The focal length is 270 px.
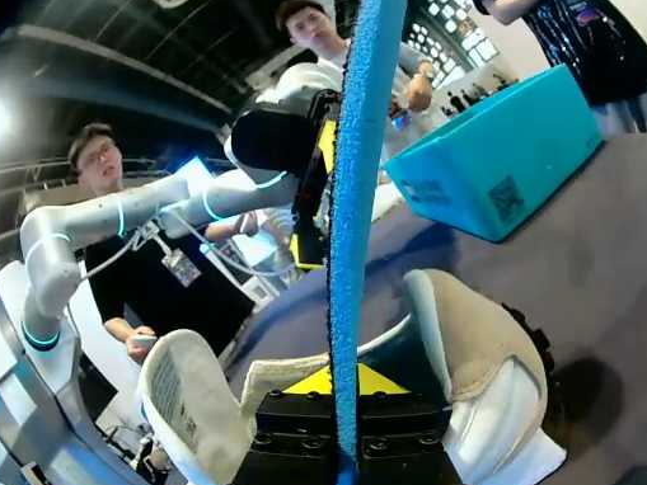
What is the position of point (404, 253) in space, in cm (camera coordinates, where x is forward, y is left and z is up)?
(45.2, -14.2, -1.8)

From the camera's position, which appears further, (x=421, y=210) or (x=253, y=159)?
(x=421, y=210)

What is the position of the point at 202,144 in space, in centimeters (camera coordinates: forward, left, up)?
(585.5, 301.2, 247.5)

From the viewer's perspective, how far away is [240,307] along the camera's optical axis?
919 mm

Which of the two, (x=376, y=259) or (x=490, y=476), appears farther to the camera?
(x=376, y=259)

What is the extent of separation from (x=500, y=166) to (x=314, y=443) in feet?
1.018

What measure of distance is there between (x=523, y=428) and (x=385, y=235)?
0.589 meters

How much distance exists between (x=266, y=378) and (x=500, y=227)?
28.7 cm

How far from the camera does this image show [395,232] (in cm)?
59.6

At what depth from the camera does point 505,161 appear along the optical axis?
0.245 meters

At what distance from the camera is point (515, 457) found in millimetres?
60

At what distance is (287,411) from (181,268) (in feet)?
2.904

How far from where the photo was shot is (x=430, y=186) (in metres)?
0.371

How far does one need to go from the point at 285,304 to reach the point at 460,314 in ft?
2.293

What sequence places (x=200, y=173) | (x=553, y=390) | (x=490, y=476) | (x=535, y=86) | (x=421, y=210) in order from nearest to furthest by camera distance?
(x=490, y=476) → (x=553, y=390) → (x=535, y=86) → (x=421, y=210) → (x=200, y=173)

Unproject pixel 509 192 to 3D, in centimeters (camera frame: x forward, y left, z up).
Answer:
(25.2, -21.1, 6.4)

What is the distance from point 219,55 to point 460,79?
574.3 cm

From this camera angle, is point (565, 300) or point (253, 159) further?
point (253, 159)

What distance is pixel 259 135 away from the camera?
0.787ft

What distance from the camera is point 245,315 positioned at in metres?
0.918

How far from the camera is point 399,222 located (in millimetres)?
647

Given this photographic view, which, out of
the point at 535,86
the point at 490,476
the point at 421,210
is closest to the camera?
the point at 490,476

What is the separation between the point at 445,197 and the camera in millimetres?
340
